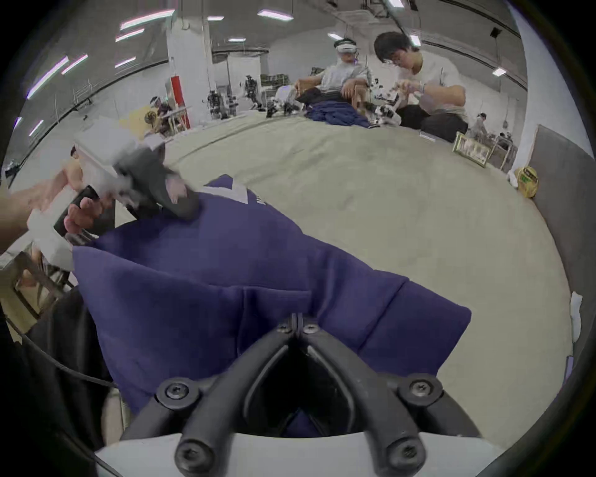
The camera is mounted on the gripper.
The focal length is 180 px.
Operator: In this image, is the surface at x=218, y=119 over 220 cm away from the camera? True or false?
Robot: true
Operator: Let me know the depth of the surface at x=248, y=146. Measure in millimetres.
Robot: roughly 415 mm
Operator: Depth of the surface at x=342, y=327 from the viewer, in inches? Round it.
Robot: roughly 4 in
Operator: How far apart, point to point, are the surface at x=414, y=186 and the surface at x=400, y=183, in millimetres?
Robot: roughly 27 mm
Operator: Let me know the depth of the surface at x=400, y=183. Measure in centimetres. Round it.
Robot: roughly 25 cm
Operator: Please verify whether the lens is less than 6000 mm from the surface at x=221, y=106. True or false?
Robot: true
